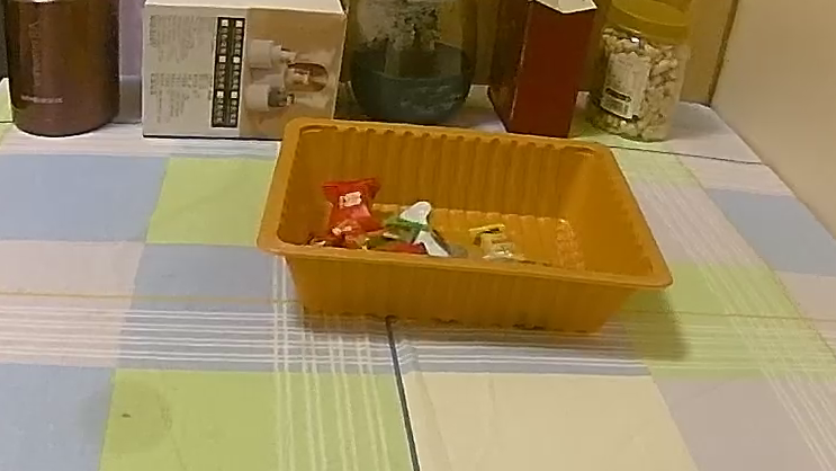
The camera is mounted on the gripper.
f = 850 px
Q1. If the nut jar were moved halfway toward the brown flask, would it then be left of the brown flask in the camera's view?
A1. no

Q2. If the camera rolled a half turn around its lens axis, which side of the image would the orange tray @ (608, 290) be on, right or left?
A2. left

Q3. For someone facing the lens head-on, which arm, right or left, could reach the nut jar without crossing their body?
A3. left

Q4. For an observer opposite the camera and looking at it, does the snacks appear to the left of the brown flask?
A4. yes

